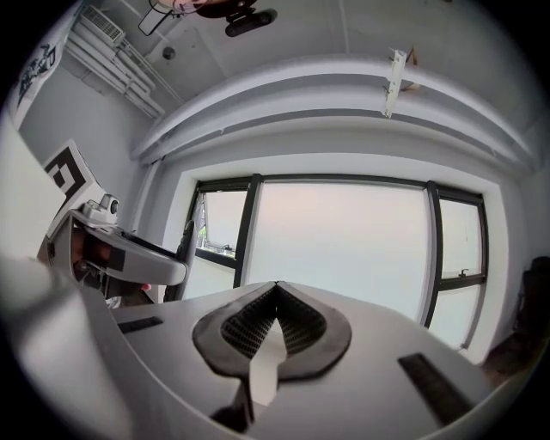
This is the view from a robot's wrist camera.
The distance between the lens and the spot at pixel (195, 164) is 1258 millimeters.
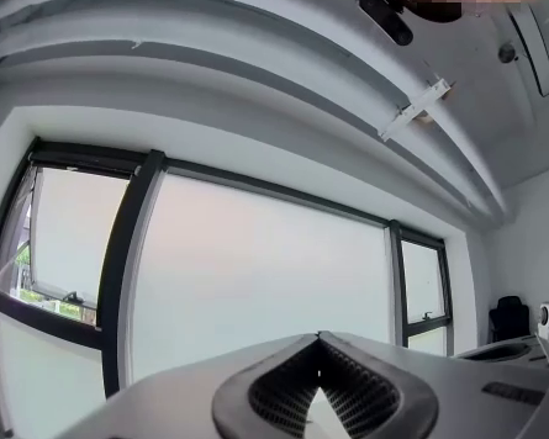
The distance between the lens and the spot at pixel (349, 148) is 995 millimeters.
